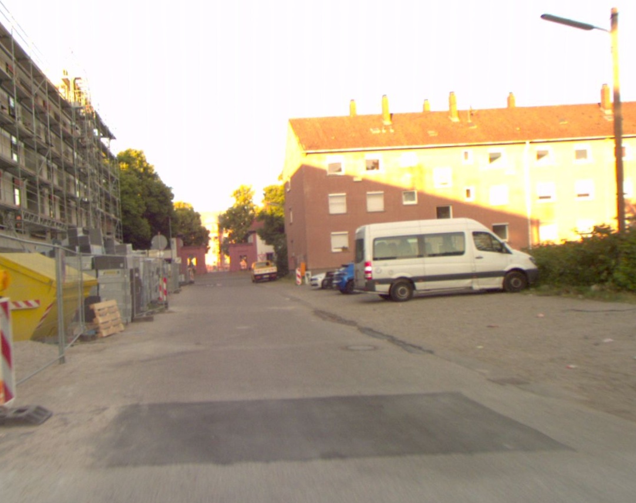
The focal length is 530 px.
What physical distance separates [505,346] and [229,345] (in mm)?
4766

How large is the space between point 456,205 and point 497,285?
23.5 metres

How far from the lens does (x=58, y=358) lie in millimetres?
9400

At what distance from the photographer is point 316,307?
18.4 m

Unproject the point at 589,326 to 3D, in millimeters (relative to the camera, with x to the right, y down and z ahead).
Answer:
(4944, 1450, 11141)

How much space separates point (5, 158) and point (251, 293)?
41.9ft

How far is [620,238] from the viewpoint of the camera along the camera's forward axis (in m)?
16.4

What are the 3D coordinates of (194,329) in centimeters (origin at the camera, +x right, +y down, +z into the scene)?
(-341, 209, 1385)

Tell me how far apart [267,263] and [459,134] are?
61.3 feet

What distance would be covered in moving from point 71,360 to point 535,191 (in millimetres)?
40236

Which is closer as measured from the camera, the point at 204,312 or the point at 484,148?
the point at 204,312

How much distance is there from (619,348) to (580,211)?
38.1m

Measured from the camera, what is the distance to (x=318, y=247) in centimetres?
4004

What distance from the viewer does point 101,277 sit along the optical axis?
15124 millimetres

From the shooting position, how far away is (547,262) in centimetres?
1917

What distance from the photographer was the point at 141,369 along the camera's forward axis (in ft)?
27.4

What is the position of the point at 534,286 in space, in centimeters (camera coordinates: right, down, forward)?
(680, 120, 1906)

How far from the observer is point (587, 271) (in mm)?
16961

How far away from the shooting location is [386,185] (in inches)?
1620

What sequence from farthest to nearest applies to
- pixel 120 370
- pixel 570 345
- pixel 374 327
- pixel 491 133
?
pixel 491 133 > pixel 374 327 > pixel 570 345 > pixel 120 370

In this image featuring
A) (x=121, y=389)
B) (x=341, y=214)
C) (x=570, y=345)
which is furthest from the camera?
(x=341, y=214)

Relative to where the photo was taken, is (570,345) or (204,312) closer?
(570,345)

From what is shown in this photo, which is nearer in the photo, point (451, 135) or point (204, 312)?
point (204, 312)
